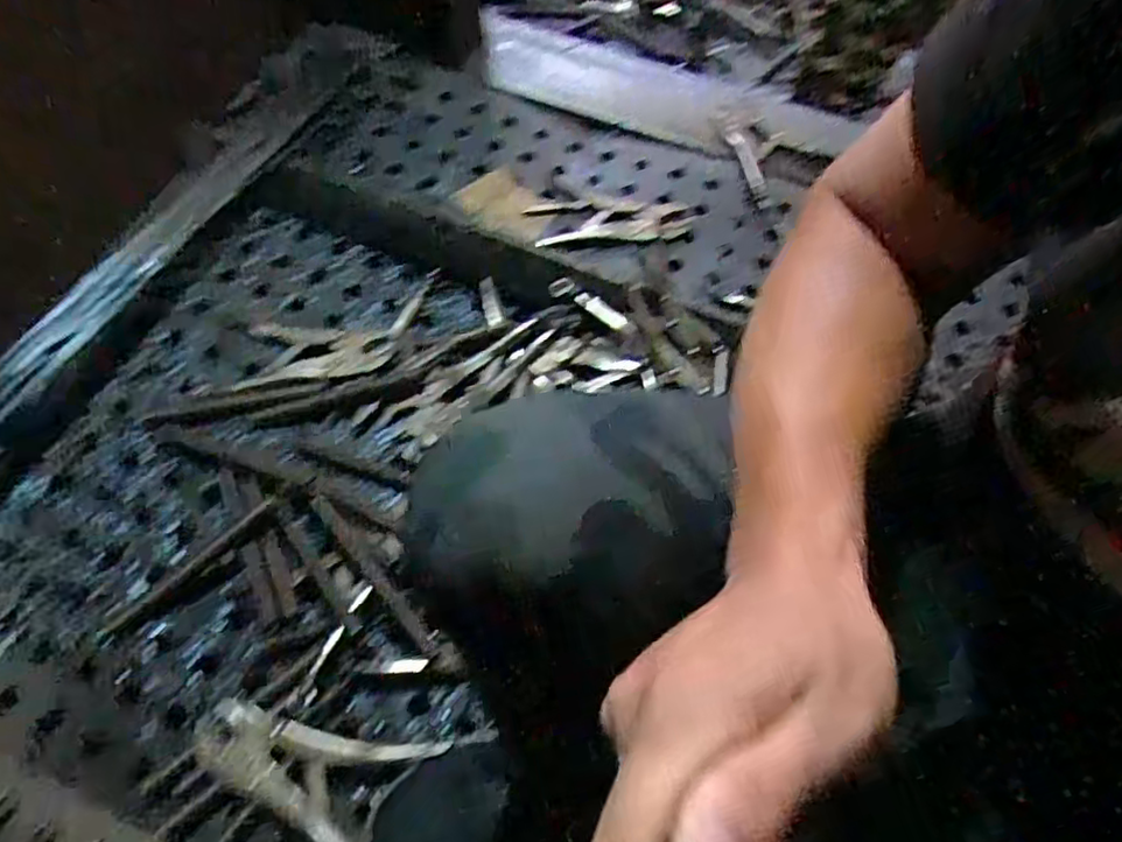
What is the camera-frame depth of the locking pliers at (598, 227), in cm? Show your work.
Opposite edges: (525, 215), (691, 208)
Physical span across the view ≈ 22.5 cm
Span in the image = √((691 − 525)² + (215 − 208)²) = 166 px
Focal length ≈ 770 px
Distance = focal length × physical span ÷ span in the image = 770 × 22.5 ÷ 166 = 104.4 cm
